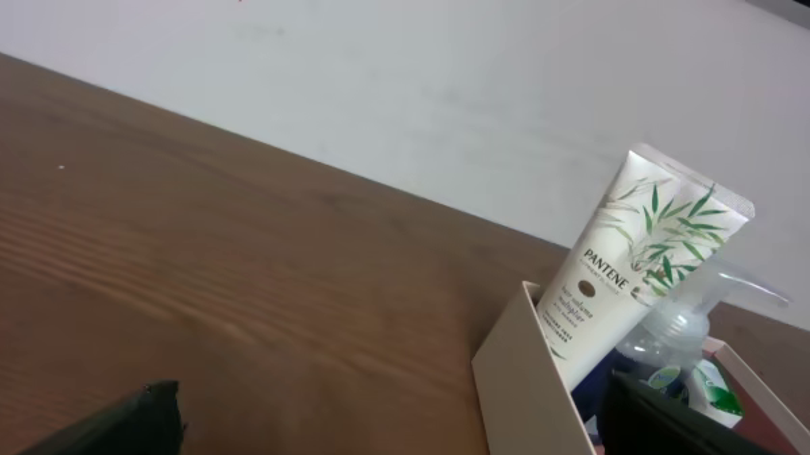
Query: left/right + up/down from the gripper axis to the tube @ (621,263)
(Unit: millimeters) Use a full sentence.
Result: The sideways and vertical offset from the gripper's axis to the tube @ (621,263) is 140 millimeters to the right and 50 millimeters down.
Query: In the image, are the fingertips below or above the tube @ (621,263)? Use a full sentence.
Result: The fingertips appear below the tube @ (621,263) in the image.
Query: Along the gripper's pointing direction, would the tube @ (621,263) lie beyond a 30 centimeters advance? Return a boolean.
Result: False
